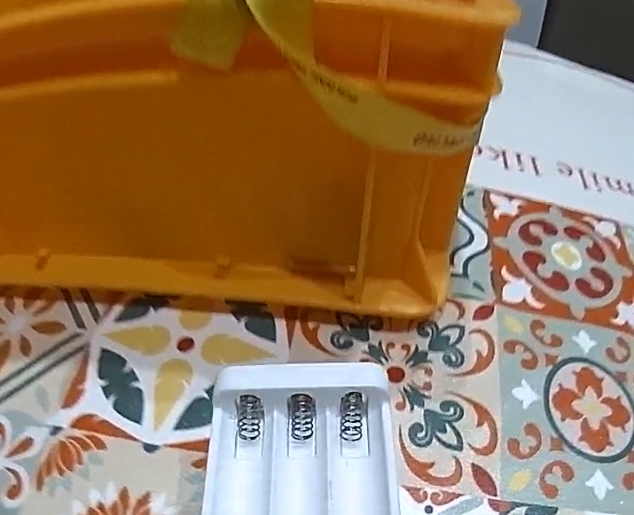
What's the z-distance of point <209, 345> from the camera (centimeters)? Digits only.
24

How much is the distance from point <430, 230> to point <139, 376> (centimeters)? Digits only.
14

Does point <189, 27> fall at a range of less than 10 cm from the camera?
No.

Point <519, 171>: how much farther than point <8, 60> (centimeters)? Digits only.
19

